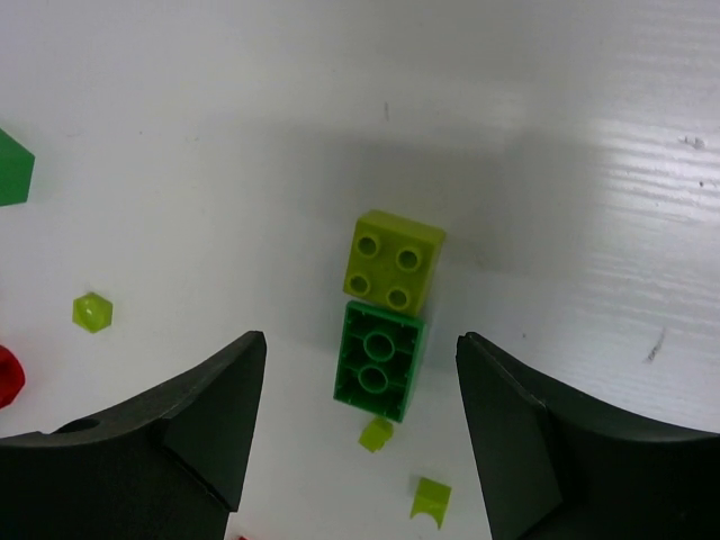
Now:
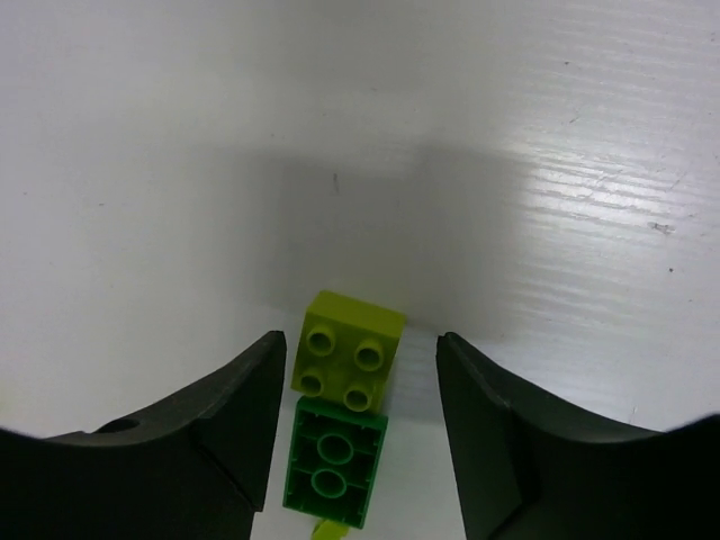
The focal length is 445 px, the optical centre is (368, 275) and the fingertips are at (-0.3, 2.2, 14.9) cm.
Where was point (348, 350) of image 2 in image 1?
[391, 252]
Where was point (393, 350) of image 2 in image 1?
[430, 254]
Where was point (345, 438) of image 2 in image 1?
[388, 336]
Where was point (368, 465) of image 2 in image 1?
[406, 363]
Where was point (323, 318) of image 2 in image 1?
[370, 227]
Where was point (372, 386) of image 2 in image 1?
[412, 286]
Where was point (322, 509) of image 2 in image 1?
[367, 402]
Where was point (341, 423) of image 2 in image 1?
[384, 321]
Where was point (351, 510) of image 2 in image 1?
[392, 404]
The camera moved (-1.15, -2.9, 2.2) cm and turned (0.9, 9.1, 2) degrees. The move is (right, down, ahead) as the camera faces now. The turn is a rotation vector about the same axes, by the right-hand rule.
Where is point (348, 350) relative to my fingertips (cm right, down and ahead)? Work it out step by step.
Match in image 1: (391, 252)
Lens distortion: small
Corrected for the turn = (391, 252) rotated by (-0.9, -9.1, -2) degrees = (319, 259)
Disparity in y = 259 − 350 = -91 px
Pixels from centre = 259 − 275 = -16 px
Depth = (focal length × move down − pixels from centre × move ahead) ÷ disparity = (445 × (-2.9) − (-16) × 2.2) ÷ (-91) = (-1290.5 − (-35.2)) ÷ (-91) = -1255.3 ÷ (-91) = 13.8 cm
Right of the camera = (x − centre x) × depth ÷ focal length = (348 − 368) × 13.8 ÷ 445 = -0.6 cm
Down from the camera = (y − centre y) × depth ÷ focal length = (350 − 275) × 13.8 ÷ 445 = 2.3 cm
From the fingertips = (right, down, depth) − fingertips = (-0.6, 2.3, 13.8) − (-0.3, 2.2, 14.9) = (-0.3, 0.1, -1.1) cm
Between the fingers? yes
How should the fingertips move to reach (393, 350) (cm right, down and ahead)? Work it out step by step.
Match in image 1: (430, 254)
Lens distortion: small
Corrected for the turn = (430, 254) rotated by (-0.9, -9.1, -2) degrees = (358, 260)
Disparity in y = 260 − 350 = -90 px
Pixels from centre = 260 − 275 = -15 px
Depth = (focal length × move down − pixels from centre × move ahead) ÷ disparity = (445 × (-2.9) − (-15) × 2.2) ÷ (-90) = (-1290.5 − (-33)) ÷ (-90) = -1257.5 ÷ (-90) = 14.0 cm
Right of the camera = (x − centre x) × depth ÷ focal length = (393 − 368) × 14.0 ÷ 445 = 0.8 cm
Down from the camera = (y − centre y) × depth ÷ focal length = (350 − 275) × 14.0 ÷ 445 = 2.4 cm
From the fingertips = (right, down, depth) − fingertips = (0.8, 2.4, 14.0) − (-0.3, 2.2, 14.9) = (1.1, 0.2, -0.9) cm
Between the fingers? yes
